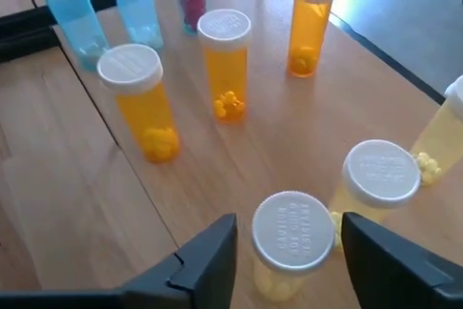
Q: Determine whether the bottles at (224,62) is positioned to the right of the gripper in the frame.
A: no
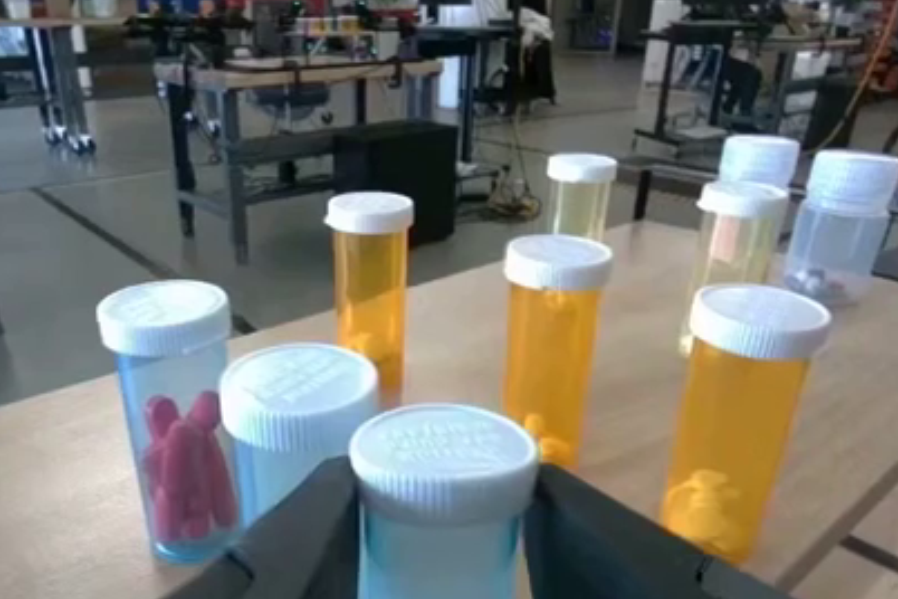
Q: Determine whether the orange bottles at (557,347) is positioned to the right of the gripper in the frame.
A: yes
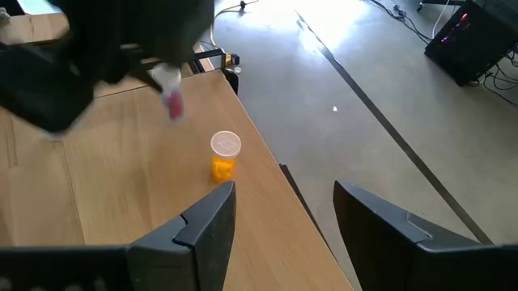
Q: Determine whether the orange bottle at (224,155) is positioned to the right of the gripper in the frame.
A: no
